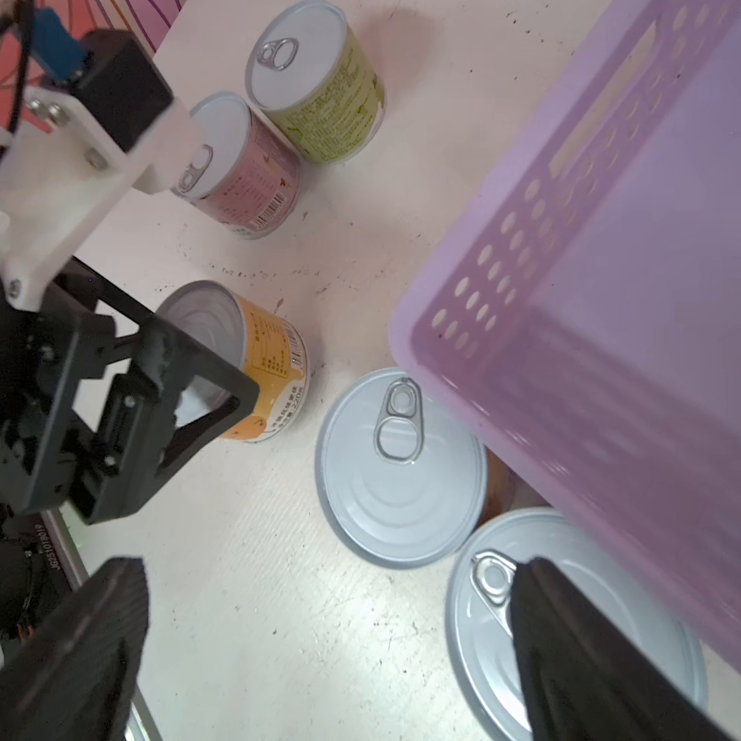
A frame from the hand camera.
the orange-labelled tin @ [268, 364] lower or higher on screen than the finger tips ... higher
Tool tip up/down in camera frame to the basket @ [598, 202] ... up
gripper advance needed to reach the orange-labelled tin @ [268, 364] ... 15 centimetres
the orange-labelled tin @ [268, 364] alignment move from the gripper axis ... left: 4 centimetres / down: 5 centimetres
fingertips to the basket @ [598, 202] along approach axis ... 18 centimetres
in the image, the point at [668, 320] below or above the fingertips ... above
